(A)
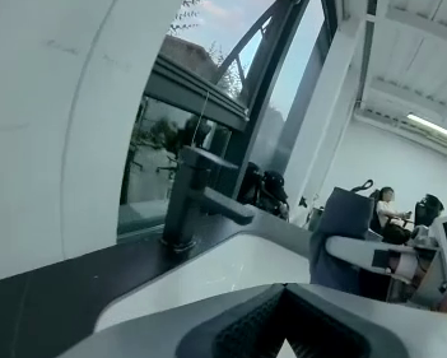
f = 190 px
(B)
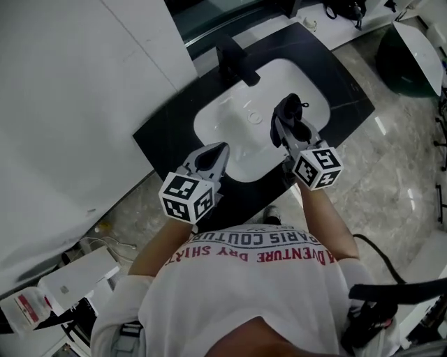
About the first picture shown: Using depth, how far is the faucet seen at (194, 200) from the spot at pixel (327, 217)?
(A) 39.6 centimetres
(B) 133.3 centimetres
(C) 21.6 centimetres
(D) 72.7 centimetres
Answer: (C) 21.6 centimetres
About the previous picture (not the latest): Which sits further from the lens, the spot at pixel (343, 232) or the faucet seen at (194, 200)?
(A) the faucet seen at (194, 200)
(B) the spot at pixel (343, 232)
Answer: (A) the faucet seen at (194, 200)
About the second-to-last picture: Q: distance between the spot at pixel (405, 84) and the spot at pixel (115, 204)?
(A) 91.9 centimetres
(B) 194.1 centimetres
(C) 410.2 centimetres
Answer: (C) 410.2 centimetres
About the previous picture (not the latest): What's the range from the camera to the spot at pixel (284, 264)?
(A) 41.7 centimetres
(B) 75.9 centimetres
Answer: (A) 41.7 centimetres
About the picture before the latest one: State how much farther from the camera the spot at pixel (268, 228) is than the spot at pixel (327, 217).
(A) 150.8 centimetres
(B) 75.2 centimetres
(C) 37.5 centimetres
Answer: (C) 37.5 centimetres
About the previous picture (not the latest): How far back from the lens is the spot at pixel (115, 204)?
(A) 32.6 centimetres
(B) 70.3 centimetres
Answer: (A) 32.6 centimetres
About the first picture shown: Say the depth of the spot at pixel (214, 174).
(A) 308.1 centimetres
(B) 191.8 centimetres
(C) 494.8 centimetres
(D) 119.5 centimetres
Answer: (D) 119.5 centimetres
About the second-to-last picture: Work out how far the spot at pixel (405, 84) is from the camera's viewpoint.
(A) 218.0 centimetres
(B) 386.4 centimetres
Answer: (A) 218.0 centimetres
